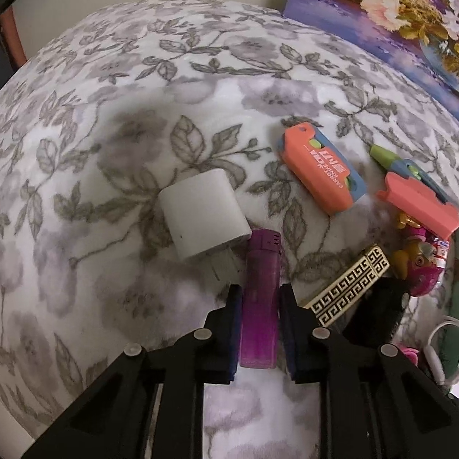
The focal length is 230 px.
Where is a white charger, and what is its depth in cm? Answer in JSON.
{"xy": [204, 216], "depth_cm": 11.6}
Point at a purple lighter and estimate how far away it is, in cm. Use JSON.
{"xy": [263, 256], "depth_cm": 12.8}
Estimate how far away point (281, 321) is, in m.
0.106
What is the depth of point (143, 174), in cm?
14.2
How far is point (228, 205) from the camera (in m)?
0.120
